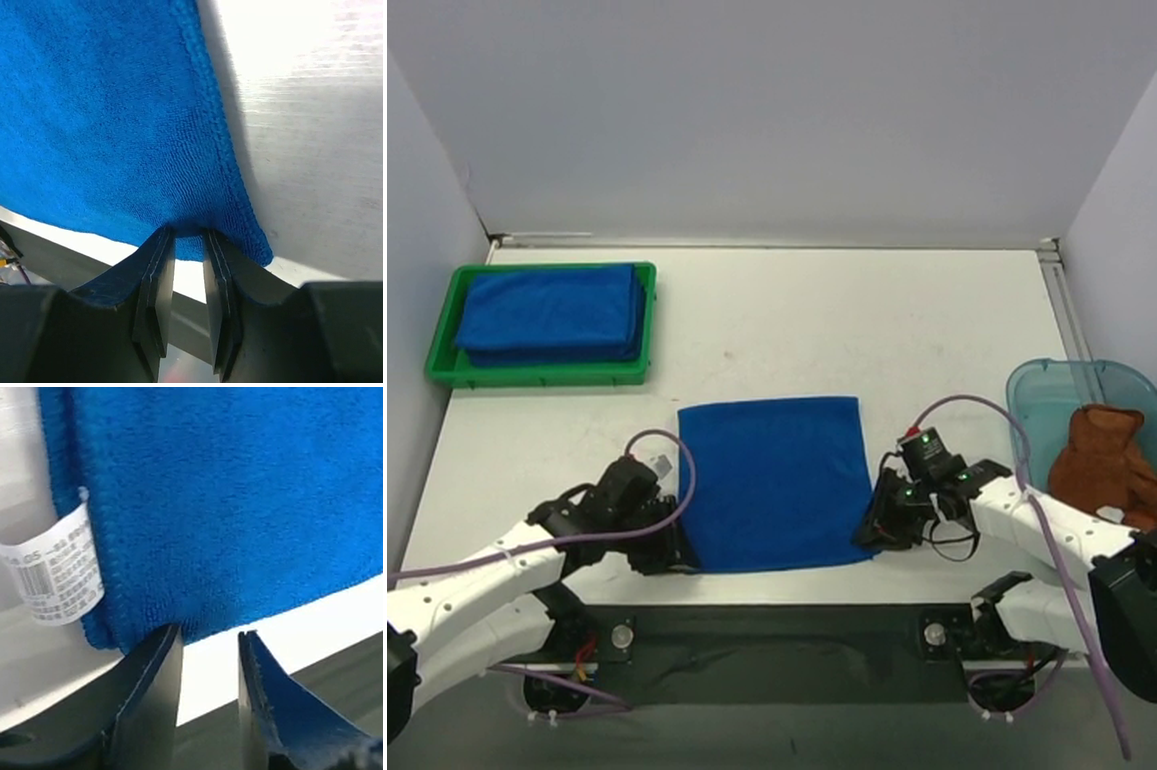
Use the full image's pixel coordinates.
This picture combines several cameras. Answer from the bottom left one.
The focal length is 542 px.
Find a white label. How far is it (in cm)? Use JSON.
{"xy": [56, 571], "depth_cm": 11.2}
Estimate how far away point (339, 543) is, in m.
0.171
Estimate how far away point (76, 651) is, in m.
0.139
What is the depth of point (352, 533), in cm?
17.2
